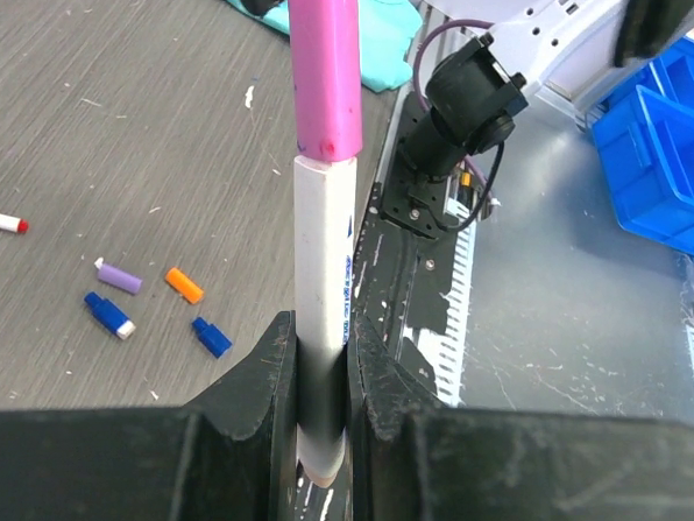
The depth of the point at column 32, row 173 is 14.6 inches.
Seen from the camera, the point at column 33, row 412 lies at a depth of 1.3 inches.
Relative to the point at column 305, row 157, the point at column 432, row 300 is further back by 15.7 inches.
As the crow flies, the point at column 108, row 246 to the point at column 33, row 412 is 14.8 inches.
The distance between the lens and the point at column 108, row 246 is 14.7 inches.
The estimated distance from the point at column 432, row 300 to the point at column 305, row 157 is 16.3 inches.
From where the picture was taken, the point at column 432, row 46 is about 27.2 inches away.
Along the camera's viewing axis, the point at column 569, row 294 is 23.2 inches out.
